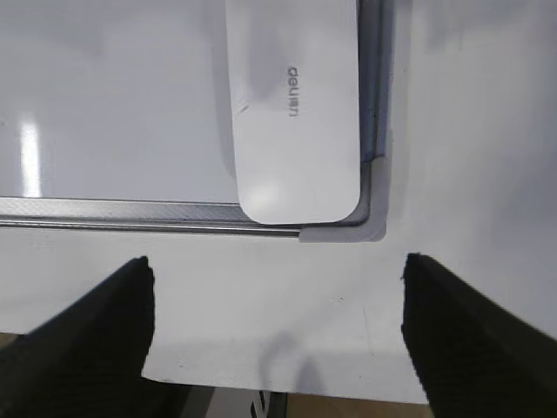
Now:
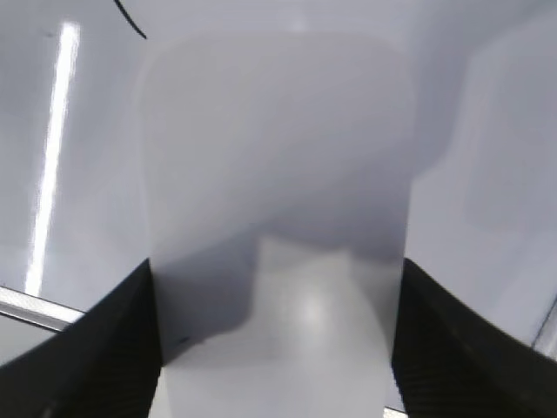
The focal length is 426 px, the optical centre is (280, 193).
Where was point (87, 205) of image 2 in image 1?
out of view
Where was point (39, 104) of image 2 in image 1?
out of view
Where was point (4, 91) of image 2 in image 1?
out of view
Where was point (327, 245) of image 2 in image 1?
out of view
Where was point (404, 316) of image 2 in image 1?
on the gripper
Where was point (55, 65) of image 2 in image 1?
out of view
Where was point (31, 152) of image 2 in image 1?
out of view
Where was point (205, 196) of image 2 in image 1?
out of view
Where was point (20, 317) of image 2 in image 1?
out of view
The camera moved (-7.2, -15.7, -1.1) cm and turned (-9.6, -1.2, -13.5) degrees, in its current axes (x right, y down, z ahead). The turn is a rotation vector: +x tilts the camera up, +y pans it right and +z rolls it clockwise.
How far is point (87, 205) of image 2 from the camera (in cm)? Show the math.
In image 1: out of view, so can't triangulate
Depth by eye ≈ 23.9 cm
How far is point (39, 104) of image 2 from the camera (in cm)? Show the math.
In image 1: out of view, so can't triangulate
Depth by eye ≈ 22.5 cm
